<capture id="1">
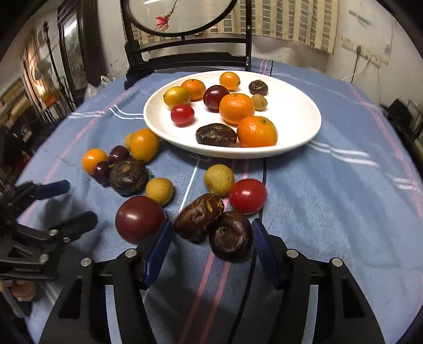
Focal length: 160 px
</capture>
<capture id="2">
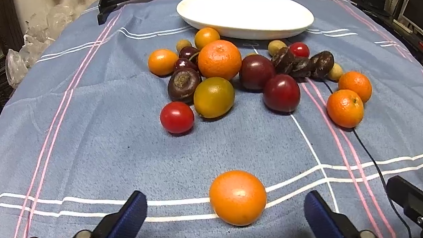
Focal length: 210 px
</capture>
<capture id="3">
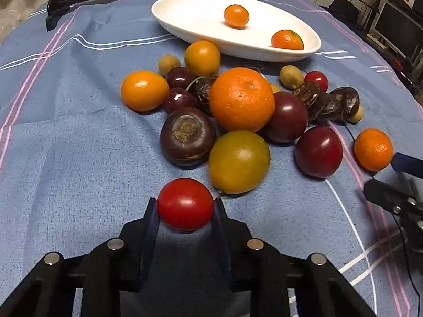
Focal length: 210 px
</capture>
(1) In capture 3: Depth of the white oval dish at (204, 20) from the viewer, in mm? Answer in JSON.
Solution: {"estimate_mm": 287}
